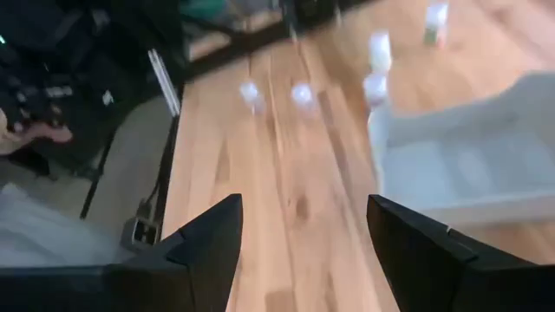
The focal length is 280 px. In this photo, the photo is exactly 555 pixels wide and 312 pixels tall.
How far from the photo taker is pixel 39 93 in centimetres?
63.4

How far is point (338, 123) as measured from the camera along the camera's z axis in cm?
47.0

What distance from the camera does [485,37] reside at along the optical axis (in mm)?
459

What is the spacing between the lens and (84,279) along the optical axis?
3.6cm

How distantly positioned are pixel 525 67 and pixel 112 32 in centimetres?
92.9

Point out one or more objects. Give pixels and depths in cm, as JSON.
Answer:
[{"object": "bottles", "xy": [302, 94], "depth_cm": 46.0}, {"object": "basket", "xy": [468, 165], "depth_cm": 33.7}]

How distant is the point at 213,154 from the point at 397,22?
45.0 centimetres

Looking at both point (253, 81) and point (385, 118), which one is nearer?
point (385, 118)

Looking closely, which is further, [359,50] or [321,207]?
[359,50]

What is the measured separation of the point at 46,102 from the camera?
0.645 metres

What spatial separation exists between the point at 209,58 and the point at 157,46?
126 mm

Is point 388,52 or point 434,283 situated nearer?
point 434,283

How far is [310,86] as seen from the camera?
21.70 inches

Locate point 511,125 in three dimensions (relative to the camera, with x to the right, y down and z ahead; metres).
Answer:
(0.281, -0.040, 0.344)

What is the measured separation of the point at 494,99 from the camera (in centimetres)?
32.4

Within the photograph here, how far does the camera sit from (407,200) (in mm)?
341

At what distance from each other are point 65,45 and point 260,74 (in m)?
0.496

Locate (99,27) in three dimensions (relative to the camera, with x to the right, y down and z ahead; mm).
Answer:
(-507, -359, 770)
